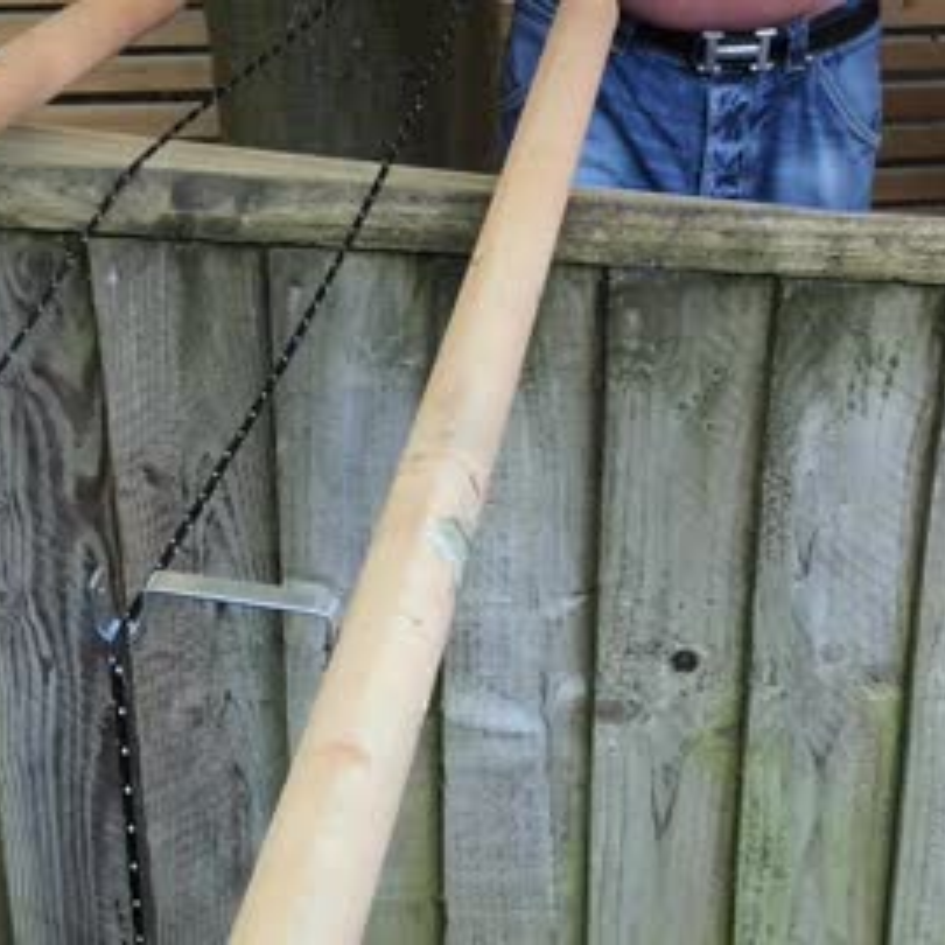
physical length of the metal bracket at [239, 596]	16 centimetres
